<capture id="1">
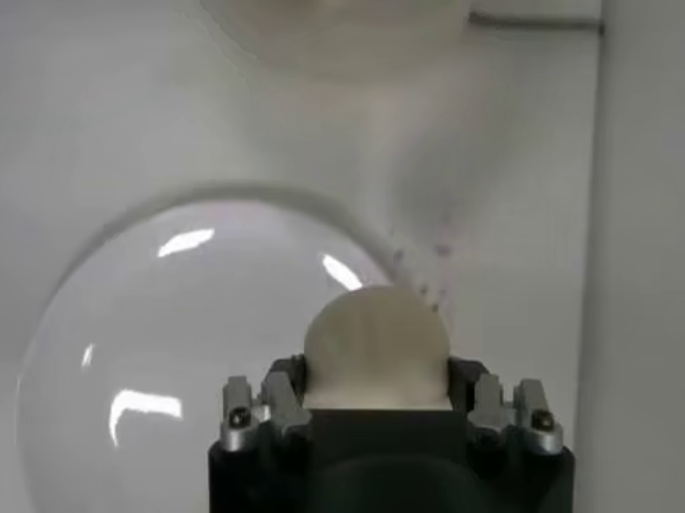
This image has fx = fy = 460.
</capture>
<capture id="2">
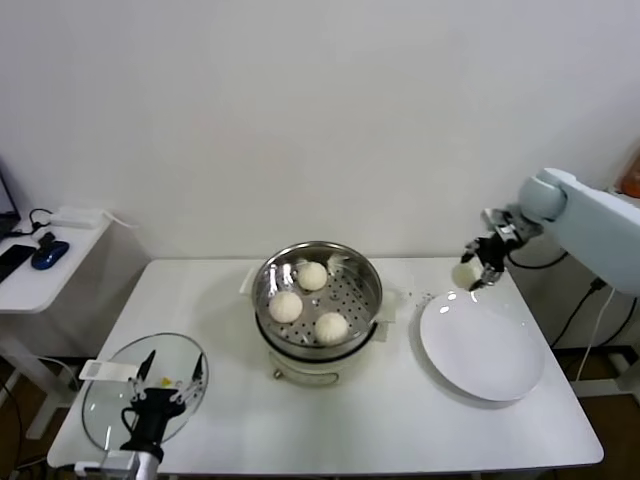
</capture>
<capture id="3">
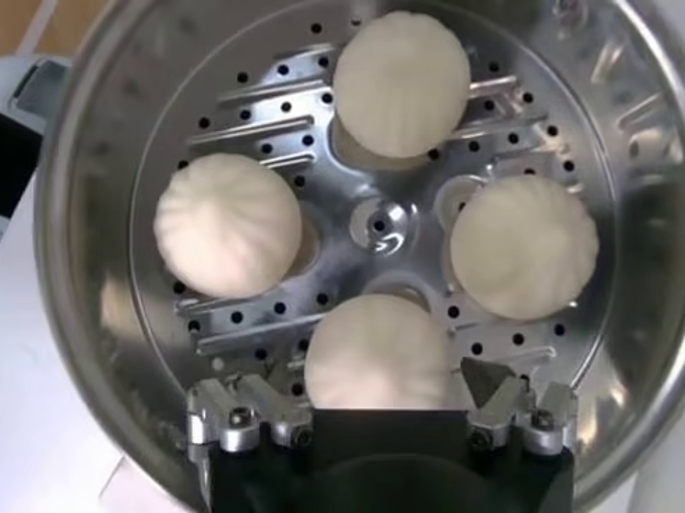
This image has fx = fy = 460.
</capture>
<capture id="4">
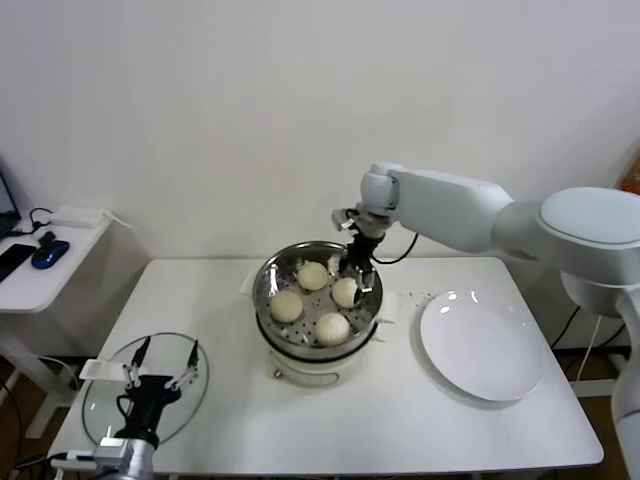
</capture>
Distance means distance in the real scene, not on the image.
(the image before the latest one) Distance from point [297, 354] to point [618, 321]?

Approximately 175 millimetres.

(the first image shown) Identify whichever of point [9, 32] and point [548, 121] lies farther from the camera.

Point [548, 121].

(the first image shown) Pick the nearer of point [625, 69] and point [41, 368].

Point [41, 368].

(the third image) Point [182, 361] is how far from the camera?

Approximately 254 millimetres.

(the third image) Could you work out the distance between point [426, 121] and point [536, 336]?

Approximately 134 millimetres.

